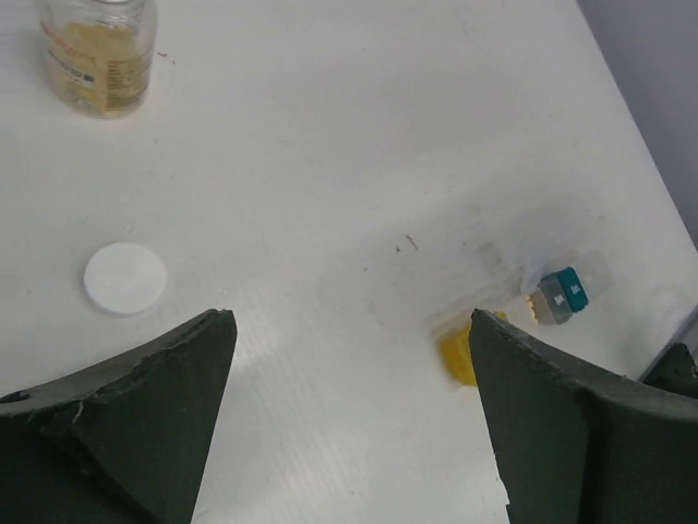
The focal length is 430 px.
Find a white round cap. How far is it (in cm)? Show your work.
Pixel: (124, 273)
Edge pixels: (92, 256), (157, 299)
Size in pixels = √((157 − 92)² + (299 − 256)²) = 78 px
Actual size ≈ 4.0 cm
Depth = focal length × actual size / size in pixels = 430 × 4.0 / 78 = 22.1 cm
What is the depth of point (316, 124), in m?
0.323
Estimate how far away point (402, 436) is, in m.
0.291
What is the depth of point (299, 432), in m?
0.257
